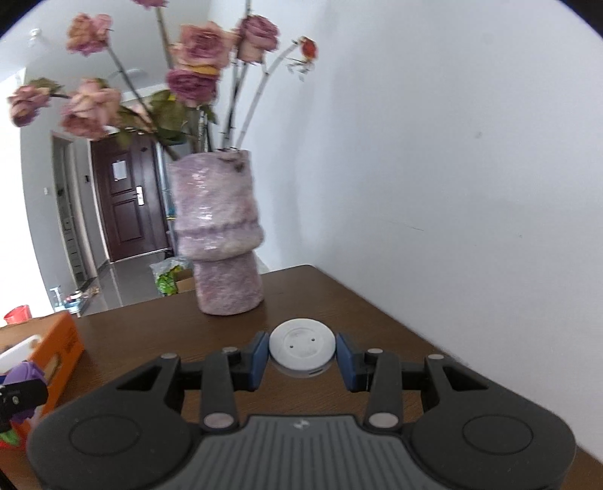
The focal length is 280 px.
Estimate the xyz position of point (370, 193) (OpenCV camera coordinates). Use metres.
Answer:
(0.091, -0.107, 0.363)

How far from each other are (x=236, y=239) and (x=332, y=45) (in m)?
0.341

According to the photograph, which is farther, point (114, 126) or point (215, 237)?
point (215, 237)

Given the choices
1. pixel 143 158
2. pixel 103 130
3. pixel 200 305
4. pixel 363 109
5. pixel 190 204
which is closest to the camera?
pixel 103 130

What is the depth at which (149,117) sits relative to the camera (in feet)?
0.956

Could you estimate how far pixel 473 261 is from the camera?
0.229m

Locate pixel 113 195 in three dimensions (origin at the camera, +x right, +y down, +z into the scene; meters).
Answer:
(-3.122, -1.264, 3.738)

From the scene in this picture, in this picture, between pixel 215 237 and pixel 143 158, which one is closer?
pixel 215 237

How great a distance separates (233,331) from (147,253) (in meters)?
4.642

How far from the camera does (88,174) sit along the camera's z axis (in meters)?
3.316

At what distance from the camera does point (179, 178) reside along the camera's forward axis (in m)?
0.345

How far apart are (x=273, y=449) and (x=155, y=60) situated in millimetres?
3988

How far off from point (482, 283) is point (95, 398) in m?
0.280

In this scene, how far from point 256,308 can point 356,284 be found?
0.550ft

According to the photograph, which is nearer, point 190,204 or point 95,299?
point 190,204

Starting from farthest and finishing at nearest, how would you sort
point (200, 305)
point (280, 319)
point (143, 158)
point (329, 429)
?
point (143, 158) > point (200, 305) > point (280, 319) > point (329, 429)

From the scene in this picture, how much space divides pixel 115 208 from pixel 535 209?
197.58 inches

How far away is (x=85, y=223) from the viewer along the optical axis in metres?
3.193

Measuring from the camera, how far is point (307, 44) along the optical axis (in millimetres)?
249

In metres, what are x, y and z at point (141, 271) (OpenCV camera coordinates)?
(-2.202, -0.012, 3.374)

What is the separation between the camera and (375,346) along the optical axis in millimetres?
315

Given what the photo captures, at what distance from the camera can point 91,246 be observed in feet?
10.849

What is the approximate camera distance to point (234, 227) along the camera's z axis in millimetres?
375
